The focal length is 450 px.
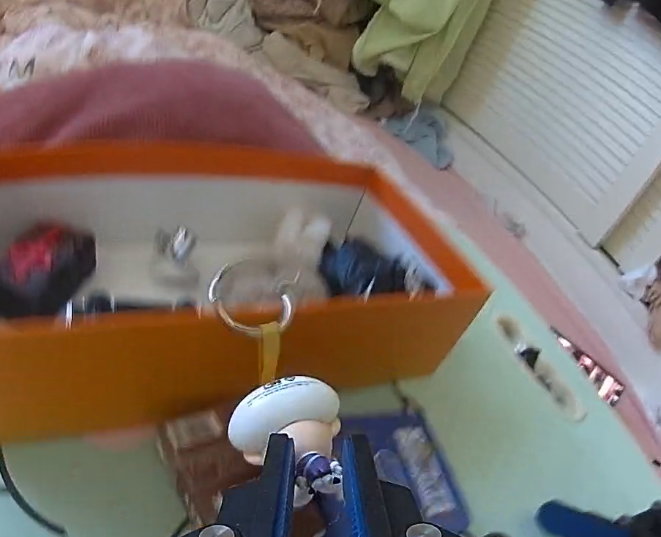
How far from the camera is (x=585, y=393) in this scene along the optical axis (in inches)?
12.82

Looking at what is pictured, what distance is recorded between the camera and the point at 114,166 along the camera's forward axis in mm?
210

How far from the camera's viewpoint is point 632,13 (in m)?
0.689

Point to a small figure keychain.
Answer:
(293,423)

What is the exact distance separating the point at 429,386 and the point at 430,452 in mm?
58

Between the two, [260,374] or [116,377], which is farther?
[260,374]

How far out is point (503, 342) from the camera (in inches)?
12.96

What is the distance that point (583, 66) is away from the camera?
817 mm

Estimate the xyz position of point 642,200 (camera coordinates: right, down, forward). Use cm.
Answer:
(60.9, -15.7, 73.0)

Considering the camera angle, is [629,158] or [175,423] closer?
[175,423]

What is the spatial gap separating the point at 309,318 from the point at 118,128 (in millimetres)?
245

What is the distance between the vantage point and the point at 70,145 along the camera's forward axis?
194mm

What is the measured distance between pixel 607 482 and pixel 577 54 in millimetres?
929

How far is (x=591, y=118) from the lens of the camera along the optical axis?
817 millimetres

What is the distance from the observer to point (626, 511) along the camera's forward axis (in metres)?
0.236

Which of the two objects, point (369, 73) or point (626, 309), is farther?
point (369, 73)

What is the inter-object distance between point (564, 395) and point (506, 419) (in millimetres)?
86

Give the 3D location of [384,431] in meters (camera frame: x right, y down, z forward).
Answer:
(0.026, 0.077, 0.205)
